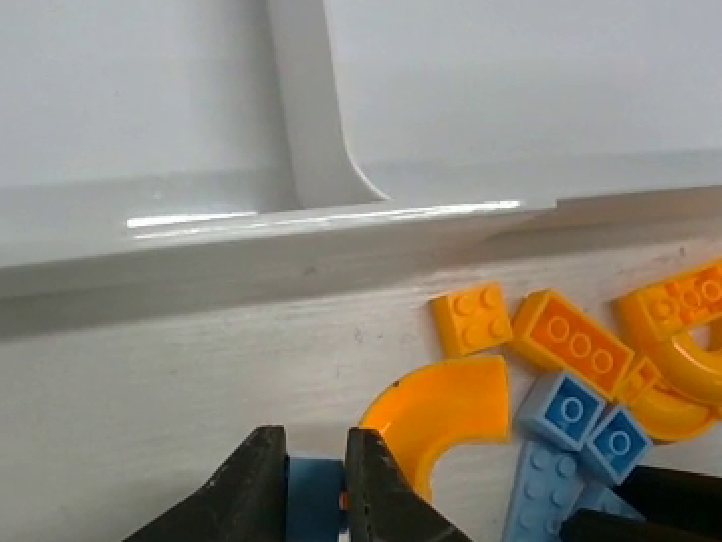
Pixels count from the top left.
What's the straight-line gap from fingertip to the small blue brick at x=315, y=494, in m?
0.011 m
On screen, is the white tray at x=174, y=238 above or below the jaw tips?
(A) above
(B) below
A
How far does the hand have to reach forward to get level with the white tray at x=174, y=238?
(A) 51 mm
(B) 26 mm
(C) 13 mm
B
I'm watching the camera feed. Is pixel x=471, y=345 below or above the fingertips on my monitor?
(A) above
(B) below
A
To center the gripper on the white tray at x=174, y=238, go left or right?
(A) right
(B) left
B
